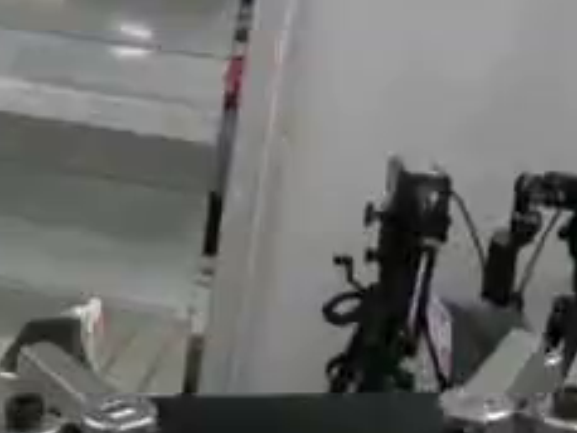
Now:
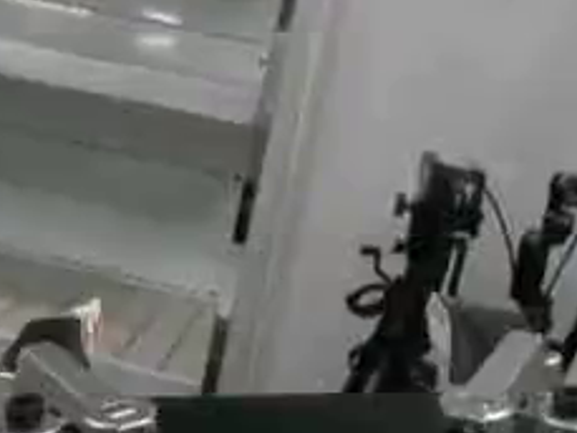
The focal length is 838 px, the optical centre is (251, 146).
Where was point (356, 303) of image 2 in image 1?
[332, 312]
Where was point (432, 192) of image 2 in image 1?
[399, 200]
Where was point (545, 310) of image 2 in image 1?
[518, 309]
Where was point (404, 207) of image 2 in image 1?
[373, 216]
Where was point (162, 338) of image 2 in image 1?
[140, 355]
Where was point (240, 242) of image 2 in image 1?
[211, 258]
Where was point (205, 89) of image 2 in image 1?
[167, 110]
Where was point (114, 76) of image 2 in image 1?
[76, 102]
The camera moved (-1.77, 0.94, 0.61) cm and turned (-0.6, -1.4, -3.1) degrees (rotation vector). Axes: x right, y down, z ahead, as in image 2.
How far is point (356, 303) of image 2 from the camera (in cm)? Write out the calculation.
Match in image 1: (332, 312)
Lens distortion: small
Without the rotation = (332, 312) rotated by (0.6, 1.4, 3.1) degrees = (344, 308)
Disparity in x = 344 - 356 = -12 px
Pixels from centre = 344 - 251 = 93 px
Depth = (focal length · move right - pixels from centre · move ahead) / disparity = (838 · (-1.77) - 93 · 0.61) / (-12) = (-1483.26 - 56.73) / (-12) = -1539.99 / (-12) = 128.3 cm
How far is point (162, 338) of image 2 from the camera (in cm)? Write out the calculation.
Match in image 1: (140, 355)
Lens distortion: small
Without the rotation = (140, 355) rotated by (0.6, 1.4, 3.1) degrees = (150, 339)
Disparity in x = 150 - 162 = -12 px
Pixels from centre = 150 - 251 = -101 px
Depth = (focal length · move right - pixels from centre · move ahead) / disparity = (838 · (-1.77) - (-101) · 0.61) / (-12) = (-1483.26 - (-61.61)) / (-12) = -1421.65 / (-12) = 118.5 cm
